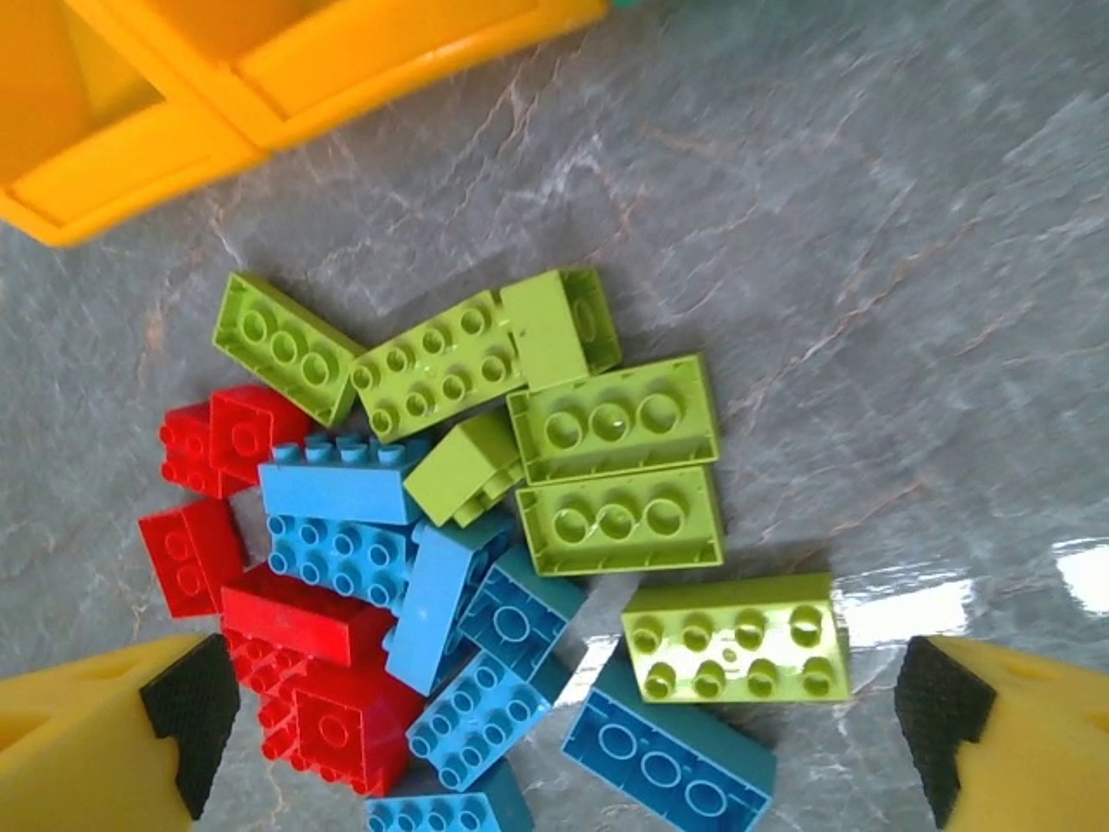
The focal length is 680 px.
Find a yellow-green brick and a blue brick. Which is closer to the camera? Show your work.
Yellow-green brick: pixel (756, 640), depth ≈ 19.9 cm
Blue brick: pixel (522, 611), depth ≈ 22.4 cm
Comparison: 19.9 < 22.4
Answer: yellow-green brick
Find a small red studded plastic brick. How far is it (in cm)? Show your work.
Location: (194, 545)
Endpoints: (180, 507), (218, 610)
Size in the image = √((218 - 180)² + (610 - 507)²) = 110 px
Physical size ≈ 4.6 cm
Depth = focal length · physical size / size in the image = 680 · 4.6 / 110 = 28.4 cm
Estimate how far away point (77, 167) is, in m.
0.24
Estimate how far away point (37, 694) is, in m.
0.07
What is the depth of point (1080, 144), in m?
0.16
